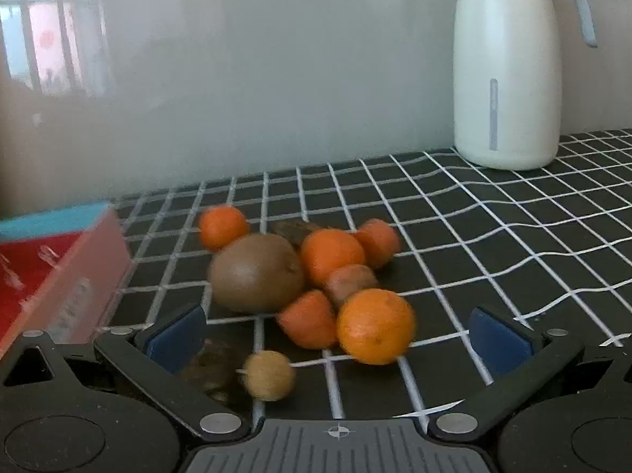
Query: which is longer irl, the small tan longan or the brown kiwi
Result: The brown kiwi
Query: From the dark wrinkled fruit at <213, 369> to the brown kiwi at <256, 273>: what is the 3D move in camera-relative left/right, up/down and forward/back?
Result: Right 13mm, up 40mm, forward 47mm
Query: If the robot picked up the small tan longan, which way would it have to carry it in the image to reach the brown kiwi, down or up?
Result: Up
